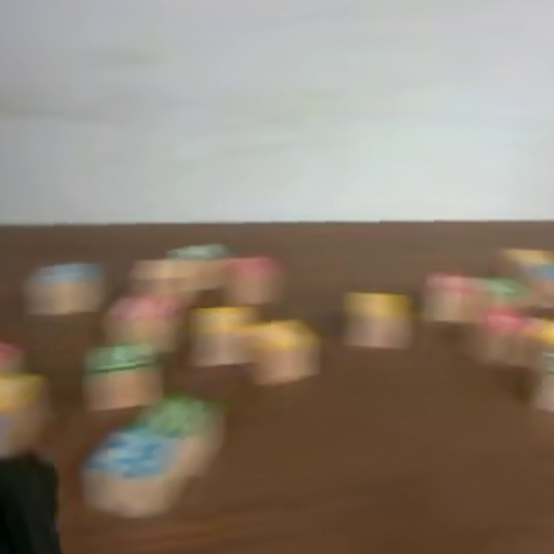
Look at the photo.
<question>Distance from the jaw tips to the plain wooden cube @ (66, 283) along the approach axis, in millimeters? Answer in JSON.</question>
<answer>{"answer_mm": 323}</answer>
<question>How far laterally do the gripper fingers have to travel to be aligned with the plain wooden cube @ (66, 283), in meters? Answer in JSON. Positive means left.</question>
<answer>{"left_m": 0.207}</answer>
